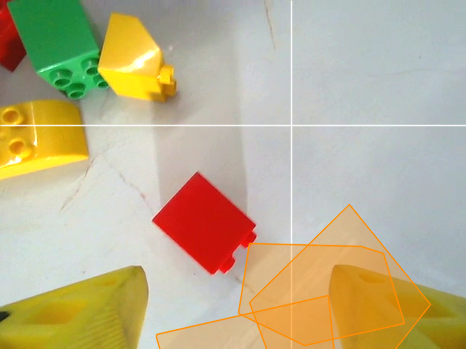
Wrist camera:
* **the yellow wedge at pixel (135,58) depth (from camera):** 0.140 m
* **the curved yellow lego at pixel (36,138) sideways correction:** left: 0.101 m
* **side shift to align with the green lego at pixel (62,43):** left: 0.085 m
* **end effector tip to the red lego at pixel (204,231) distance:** 0.045 m
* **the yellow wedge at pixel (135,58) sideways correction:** left: 0.051 m
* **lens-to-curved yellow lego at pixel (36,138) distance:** 0.143 m
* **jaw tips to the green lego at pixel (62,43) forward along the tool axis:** 0.081 m
